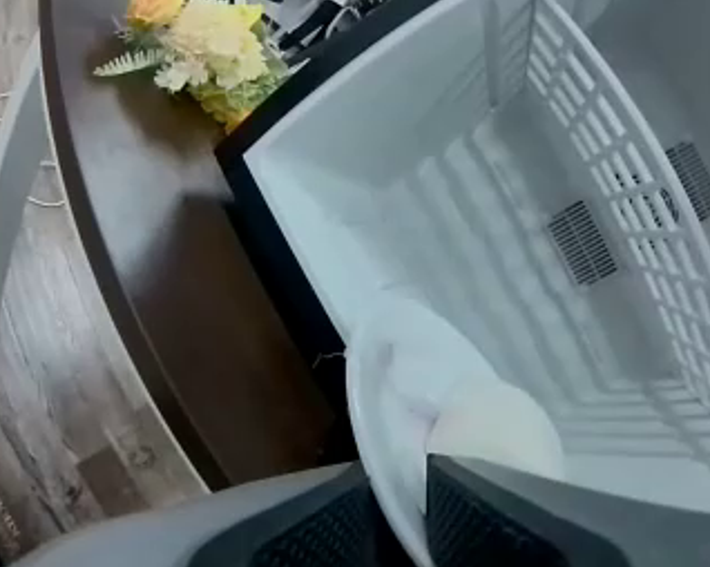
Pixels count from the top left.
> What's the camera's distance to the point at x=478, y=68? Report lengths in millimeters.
225
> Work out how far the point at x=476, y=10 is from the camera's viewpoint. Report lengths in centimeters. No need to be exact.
16
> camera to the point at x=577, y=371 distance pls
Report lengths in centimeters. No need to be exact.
33
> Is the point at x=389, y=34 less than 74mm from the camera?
Nope.
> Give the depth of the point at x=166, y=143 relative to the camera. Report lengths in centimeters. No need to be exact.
23
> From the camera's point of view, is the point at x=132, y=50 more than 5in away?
Yep.
